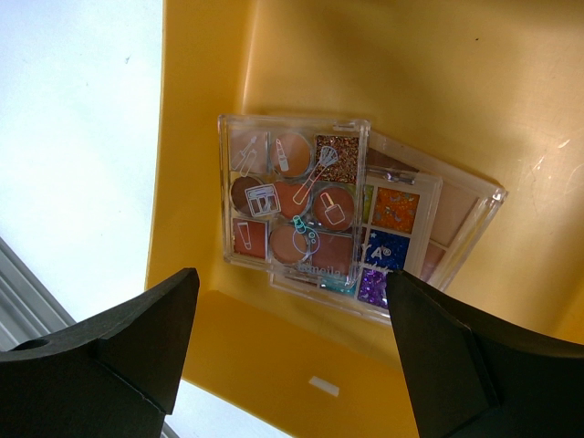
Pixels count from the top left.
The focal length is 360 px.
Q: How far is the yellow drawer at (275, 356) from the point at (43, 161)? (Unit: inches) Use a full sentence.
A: distance from the yellow drawer at (275, 356) to the point at (43, 161) is roughly 8.8in
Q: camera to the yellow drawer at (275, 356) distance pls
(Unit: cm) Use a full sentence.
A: Seen from the camera, the yellow drawer at (275, 356) lies at a depth of 18.5cm.
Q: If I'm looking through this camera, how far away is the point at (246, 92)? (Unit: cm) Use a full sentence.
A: Along the camera's viewing axis, the point at (246, 92) is 18.6cm out.
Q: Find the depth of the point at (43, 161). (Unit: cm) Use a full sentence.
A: From where the picture was taken, the point at (43, 161) is about 26.2cm away.
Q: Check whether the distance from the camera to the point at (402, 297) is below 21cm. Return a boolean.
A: true
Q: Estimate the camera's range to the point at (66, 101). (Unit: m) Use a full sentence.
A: From where the picture was taken, the point at (66, 101) is about 0.238m away.
